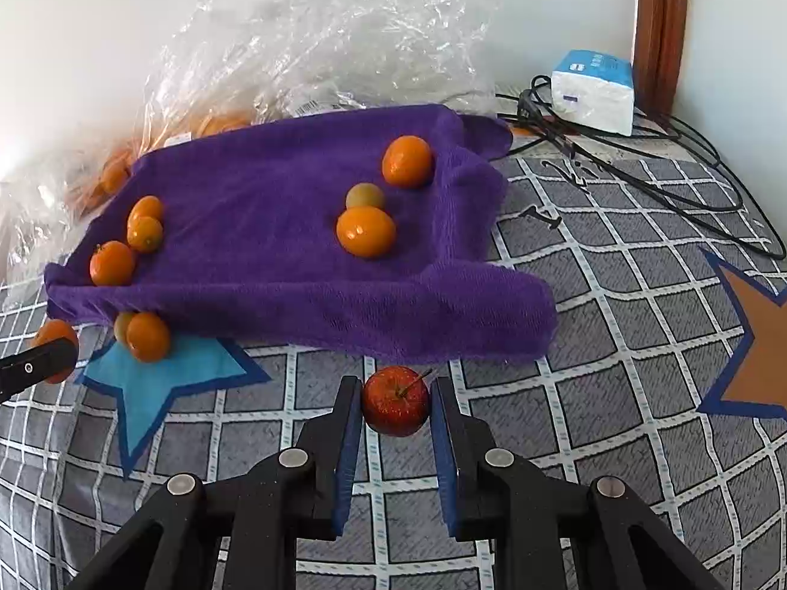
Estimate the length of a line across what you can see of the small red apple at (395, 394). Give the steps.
Actual size ≈ 2.3 cm
Edge pixels: (395, 365), (395, 436)
Size in the image = 436 - 365 = 71 px
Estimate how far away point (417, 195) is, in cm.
25.7
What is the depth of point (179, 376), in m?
0.193
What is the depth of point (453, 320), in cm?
16.4
